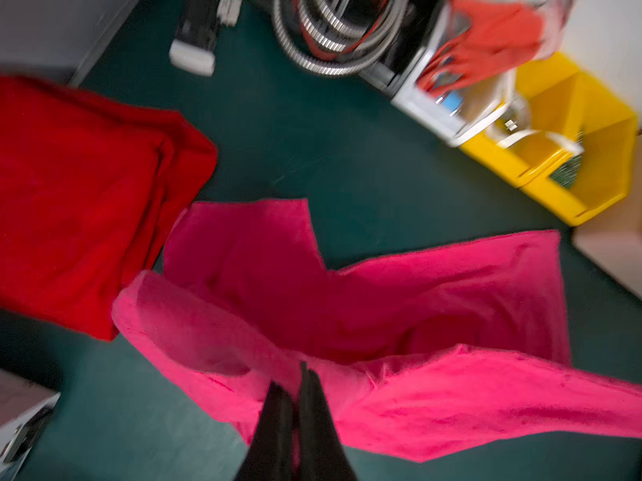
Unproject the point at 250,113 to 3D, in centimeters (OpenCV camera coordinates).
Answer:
(-9.4, -15.6, 34.3)

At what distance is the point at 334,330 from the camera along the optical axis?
0.343 metres

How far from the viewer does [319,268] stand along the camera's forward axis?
1.138ft

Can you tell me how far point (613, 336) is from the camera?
496 millimetres

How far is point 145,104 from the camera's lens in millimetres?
305

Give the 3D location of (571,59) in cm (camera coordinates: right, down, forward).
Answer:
(36.9, -25.2, 42.9)

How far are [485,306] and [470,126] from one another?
0.799ft

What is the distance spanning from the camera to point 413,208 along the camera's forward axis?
40.4cm

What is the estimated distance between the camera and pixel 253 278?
31.8 cm

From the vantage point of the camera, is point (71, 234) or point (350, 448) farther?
point (350, 448)

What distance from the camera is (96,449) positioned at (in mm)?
258

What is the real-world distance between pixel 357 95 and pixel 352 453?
1.465 feet

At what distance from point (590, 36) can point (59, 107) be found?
0.668 metres

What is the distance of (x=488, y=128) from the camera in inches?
16.58

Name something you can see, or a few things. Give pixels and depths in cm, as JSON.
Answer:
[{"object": "folded red t-shirt", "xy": [41, 200], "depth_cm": 23.8}]

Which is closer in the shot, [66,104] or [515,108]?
[66,104]

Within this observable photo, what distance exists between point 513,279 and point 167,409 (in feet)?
1.636

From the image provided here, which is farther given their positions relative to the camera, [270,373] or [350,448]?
[350,448]
